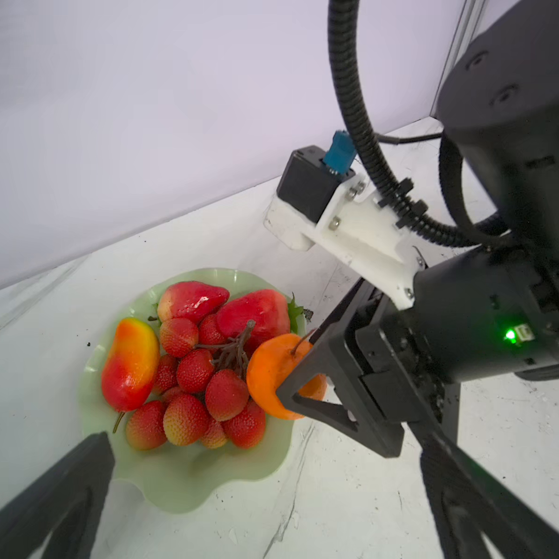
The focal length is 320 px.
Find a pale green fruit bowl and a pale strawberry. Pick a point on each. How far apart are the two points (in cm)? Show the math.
Pale green fruit bowl: pixel (176, 474), depth ≈ 26.8 cm
Pale strawberry: pixel (185, 420), depth ≈ 26.8 cm
Difference across the image ≈ 4.4 cm
Depth difference = 26.8 − 26.8 = 0.0 cm
Straight-line distance = √(difference across the image² + depth difference²) = √(4.4² + 0.0²) = 4.4 cm
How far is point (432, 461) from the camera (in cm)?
9.1
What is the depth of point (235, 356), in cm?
28.7
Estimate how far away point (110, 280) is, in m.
0.46
